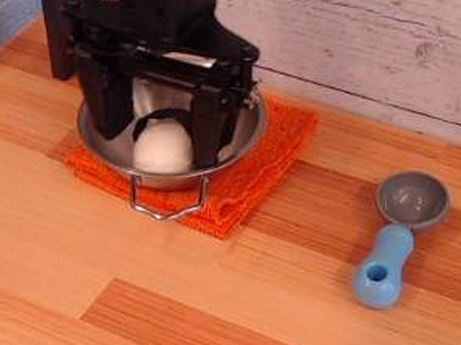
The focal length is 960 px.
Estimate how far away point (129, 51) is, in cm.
47.0
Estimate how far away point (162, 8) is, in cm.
42.9
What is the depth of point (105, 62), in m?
0.468
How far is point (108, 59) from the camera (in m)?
0.470
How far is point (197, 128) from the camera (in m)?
0.463
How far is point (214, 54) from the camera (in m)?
0.437
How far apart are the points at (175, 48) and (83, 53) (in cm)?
5.1
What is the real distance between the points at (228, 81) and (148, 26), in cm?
4.4
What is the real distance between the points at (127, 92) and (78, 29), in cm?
4.5
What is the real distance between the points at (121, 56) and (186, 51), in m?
0.042
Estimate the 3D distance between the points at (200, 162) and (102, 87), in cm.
6.0
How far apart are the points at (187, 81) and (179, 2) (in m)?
0.041
